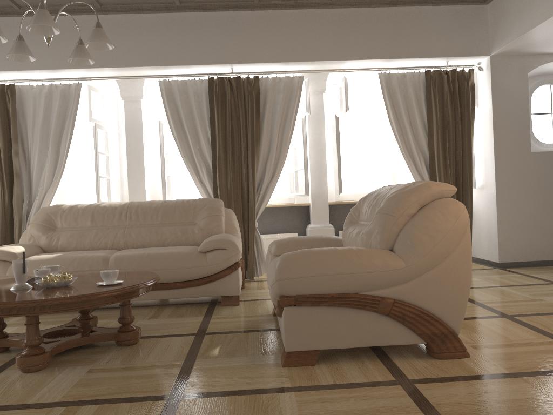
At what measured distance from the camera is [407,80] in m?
5.32

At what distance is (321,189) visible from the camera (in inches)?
222

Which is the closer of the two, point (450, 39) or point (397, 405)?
point (397, 405)

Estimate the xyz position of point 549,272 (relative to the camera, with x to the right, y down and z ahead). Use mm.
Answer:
(2722, 649, 4775)

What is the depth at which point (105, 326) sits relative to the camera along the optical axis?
3369mm

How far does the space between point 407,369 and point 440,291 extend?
419 mm

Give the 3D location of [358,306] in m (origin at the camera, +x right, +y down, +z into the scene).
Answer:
(0.40, 0.48, 2.34)

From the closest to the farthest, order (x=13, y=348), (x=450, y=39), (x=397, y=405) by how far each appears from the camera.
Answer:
(x=397, y=405), (x=13, y=348), (x=450, y=39)

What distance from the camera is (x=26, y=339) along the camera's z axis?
8.14 ft

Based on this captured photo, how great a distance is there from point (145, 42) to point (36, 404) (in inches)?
155

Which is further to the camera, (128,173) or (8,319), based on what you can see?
(128,173)

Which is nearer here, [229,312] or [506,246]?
[229,312]

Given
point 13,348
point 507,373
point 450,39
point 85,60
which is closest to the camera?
point 507,373

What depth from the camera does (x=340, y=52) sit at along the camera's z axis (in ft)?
16.7

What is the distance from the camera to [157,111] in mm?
5898

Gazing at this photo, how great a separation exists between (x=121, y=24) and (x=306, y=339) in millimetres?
4068

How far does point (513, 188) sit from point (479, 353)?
330cm

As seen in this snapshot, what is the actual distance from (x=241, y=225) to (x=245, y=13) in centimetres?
225

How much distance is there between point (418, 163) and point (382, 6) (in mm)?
1725

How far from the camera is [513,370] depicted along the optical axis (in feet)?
7.14

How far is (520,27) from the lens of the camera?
459cm

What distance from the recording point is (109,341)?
117 inches

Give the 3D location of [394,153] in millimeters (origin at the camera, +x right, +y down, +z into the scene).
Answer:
(1516, -697, 6153)
